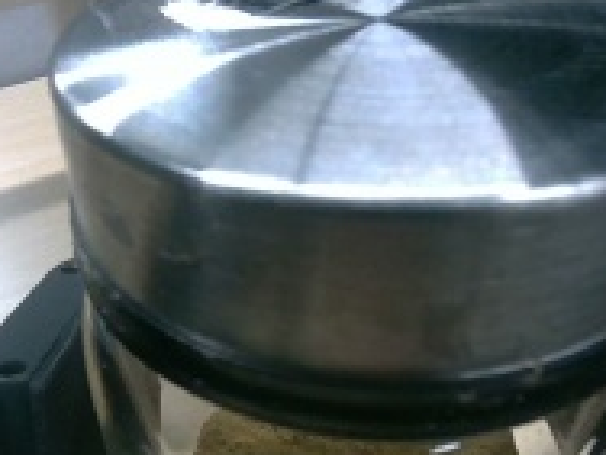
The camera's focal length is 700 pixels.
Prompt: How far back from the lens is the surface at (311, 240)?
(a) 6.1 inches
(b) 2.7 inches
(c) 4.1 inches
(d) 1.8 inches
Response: d

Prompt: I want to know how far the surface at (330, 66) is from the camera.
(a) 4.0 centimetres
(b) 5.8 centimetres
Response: b

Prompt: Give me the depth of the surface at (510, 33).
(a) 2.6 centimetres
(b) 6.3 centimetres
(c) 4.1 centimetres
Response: b

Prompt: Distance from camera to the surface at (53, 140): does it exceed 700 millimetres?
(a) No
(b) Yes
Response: a

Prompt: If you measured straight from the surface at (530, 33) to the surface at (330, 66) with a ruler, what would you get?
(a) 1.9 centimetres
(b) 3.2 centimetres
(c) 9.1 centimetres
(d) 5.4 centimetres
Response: a

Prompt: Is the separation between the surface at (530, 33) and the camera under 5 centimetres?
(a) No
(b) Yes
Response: a

